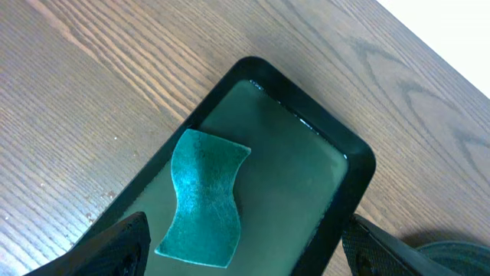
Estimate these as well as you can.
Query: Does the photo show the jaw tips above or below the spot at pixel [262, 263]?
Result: above
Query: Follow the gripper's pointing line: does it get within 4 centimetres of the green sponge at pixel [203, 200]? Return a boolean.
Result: false
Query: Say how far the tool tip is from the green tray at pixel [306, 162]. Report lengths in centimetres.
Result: 20.4 centimetres
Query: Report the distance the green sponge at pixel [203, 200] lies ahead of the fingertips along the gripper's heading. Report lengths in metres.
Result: 0.105 metres
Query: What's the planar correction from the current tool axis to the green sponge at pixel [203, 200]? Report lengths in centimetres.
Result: 3.9 centimetres left, 7.6 centimetres down
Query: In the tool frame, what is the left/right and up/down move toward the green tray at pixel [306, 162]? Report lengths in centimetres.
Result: 6.9 centimetres right, 7.9 centimetres down
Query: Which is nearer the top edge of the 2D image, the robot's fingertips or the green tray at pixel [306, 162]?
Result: the green tray at pixel [306, 162]
